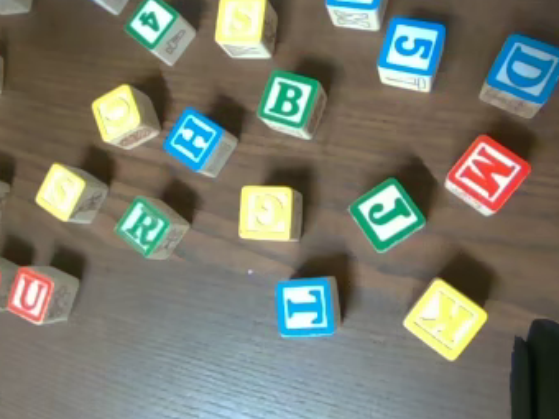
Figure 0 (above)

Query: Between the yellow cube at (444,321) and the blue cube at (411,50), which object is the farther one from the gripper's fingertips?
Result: the blue cube
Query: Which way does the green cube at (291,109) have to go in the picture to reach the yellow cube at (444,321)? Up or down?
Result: down
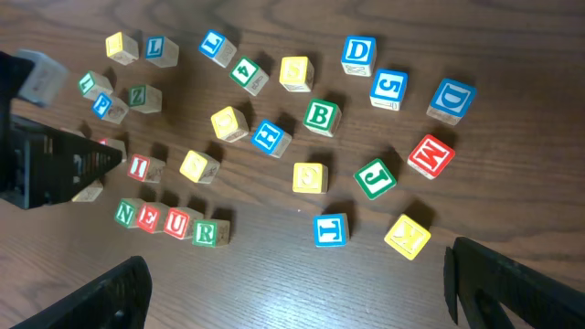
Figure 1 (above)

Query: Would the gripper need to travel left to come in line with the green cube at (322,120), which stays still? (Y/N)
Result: N
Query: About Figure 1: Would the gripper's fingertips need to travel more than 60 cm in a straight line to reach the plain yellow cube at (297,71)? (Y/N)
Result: N
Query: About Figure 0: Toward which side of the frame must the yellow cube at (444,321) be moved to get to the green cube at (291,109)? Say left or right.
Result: left
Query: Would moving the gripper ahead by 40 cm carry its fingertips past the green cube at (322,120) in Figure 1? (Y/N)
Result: Y
